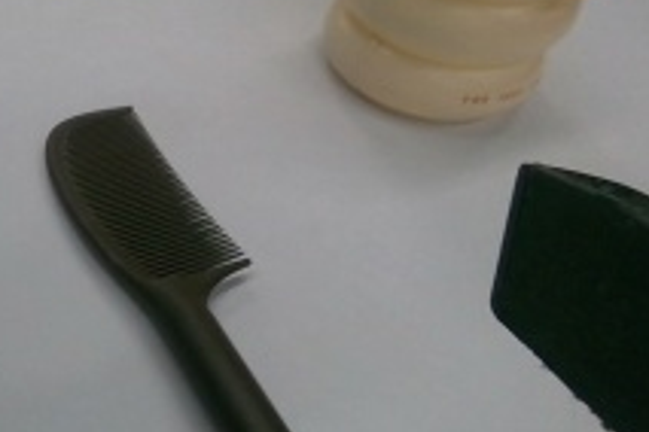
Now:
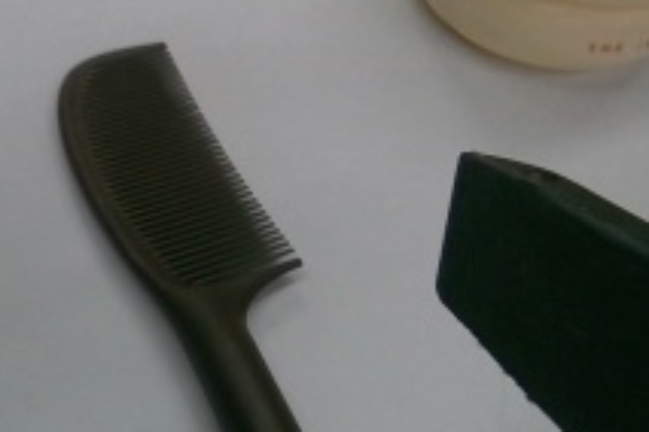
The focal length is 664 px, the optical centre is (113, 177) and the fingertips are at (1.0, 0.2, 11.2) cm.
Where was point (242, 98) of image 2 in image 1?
[197, 146]
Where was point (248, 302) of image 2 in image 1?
[209, 292]
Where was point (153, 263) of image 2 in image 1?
[130, 263]
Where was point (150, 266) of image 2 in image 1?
[127, 266]
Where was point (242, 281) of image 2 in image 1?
[203, 275]
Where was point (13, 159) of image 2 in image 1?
[8, 194]
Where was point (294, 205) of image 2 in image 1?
[243, 221]
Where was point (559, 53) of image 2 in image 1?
[441, 105]
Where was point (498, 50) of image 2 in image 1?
[397, 106]
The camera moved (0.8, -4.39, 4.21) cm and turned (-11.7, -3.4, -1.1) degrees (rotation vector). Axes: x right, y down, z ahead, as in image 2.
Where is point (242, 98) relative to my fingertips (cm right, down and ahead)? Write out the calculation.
Same point in image 1: (197, 146)
Lens distortion: small
With the camera's turn undone = (197, 146) rotated by (11.7, 3.4, 1.1) degrees = (243, 8)
Shift in y = 8 - 98 = -90 px
Pixels from centre = 8 - 177 = -169 px
Depth = (focal length * move down - pixels from centre * move ahead) / shift = (664 * (-4.39) - (-169) * 4.21) / (-90) = (-2914.96 - (-711.49)) / (-90) = -2203.47 / (-90) = 24.5 cm
Right of the camera = (x - centre x) * depth / focal length = (242 - 113) * 24.5 / 664 = 4.8 cm
Down from the camera = (y - centre y) * depth / focal length = (98 - 177) * 24.5 / 664 = -2.9 cm
Offset = (right, down, depth) - fingertips = (4.8, -2.9, 24.5) - (1.0, 0.2, 11.2) = (3.8, -3.1, 13.3) cm
Is that point where the fingertips would close? no
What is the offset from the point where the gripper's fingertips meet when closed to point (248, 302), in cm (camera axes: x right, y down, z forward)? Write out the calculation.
Same point in image 1: (209, 292)
Lens distortion: small
With the camera's turn undone = (209, 292) rotated by (11.7, 3.4, 1.1) degrees = (247, 158)
Shift in y = 158 - 302 = -144 px
Pixels from centre = 158 - 177 = -19 px
Depth = (focal length * move down - pixels from centre * move ahead) / shift = (664 * (-4.39) - (-19) * 4.21) / (-144) = (-2914.96 - (-79.99)) / (-144) = -2834.97 / (-144) = 19.7 cm
Right of the camera = (x - centre x) * depth / focal length = (248 - 113) * 19.7 / 664 = 4.0 cm
Down from the camera = (y - centre y) * depth / focal length = (302 - 177) * 19.7 / 664 = 3.7 cm
Offset = (right, down, depth) - fingertips = (4.0, 3.7, 19.7) - (1.0, 0.2, 11.2) = (3.0, 3.5, 8.5) cm
Is that point where the fingertips would close? no
